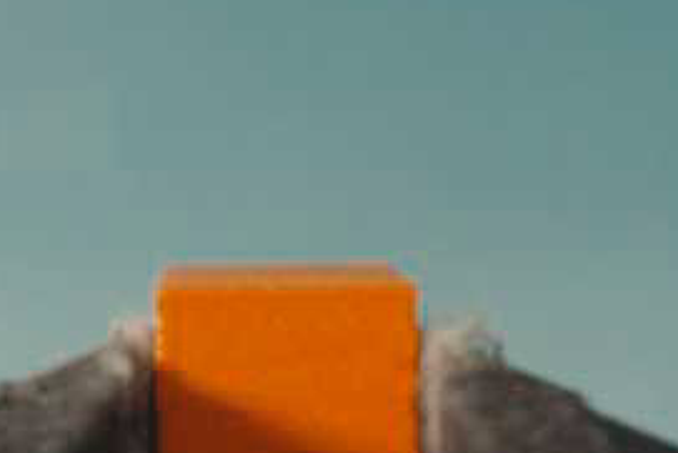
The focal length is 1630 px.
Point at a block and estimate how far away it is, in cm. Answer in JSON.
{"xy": [288, 364], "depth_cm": 14.0}
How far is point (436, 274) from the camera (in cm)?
34.6
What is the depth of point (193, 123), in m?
0.345
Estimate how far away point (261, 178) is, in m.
0.346
